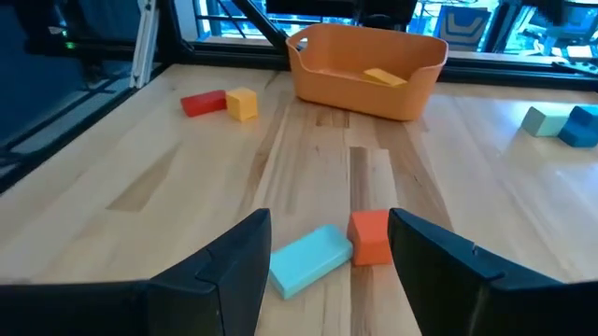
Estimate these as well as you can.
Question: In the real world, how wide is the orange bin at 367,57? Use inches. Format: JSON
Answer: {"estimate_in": 7.4}

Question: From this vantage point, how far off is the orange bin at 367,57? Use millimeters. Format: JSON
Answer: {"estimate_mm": 487}

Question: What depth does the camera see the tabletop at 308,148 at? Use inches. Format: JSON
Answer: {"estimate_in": 13.6}

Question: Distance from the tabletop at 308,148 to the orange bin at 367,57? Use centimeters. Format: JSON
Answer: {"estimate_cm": 23.3}

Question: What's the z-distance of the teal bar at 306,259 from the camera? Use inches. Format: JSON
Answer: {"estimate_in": 8.3}

